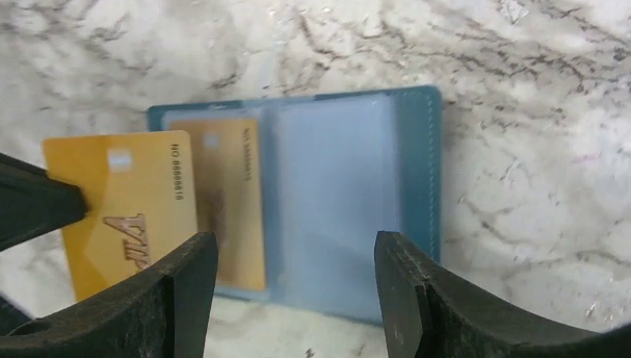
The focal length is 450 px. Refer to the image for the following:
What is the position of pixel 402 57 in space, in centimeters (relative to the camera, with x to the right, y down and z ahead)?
(3.8, -5.3, 19.7)

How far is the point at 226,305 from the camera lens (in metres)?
0.246

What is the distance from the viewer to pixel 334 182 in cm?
20.4

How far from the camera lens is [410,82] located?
19.7 centimetres

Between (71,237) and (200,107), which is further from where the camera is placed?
(200,107)

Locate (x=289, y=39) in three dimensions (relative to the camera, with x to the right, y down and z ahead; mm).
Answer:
(-12, -67, 216)

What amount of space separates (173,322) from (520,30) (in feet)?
0.541

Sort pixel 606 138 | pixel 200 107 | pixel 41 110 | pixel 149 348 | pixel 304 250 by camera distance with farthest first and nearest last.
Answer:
pixel 41 110 → pixel 200 107 → pixel 304 250 → pixel 606 138 → pixel 149 348

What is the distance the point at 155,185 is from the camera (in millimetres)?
183

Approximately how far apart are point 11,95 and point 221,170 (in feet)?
0.582

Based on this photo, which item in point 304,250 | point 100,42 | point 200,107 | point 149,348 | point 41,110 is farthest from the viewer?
point 41,110

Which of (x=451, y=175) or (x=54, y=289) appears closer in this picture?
(x=451, y=175)

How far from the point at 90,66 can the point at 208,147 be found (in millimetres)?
103

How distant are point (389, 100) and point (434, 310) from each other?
0.116m

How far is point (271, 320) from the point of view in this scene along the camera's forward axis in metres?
0.236

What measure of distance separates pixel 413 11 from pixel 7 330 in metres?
0.350

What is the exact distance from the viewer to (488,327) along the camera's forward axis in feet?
0.233

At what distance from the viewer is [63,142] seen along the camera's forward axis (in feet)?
0.561

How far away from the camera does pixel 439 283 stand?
3.79 inches

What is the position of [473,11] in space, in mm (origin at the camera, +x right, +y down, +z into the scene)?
(65, -68, 184)

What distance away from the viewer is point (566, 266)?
0.591 feet

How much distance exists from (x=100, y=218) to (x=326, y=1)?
0.136m
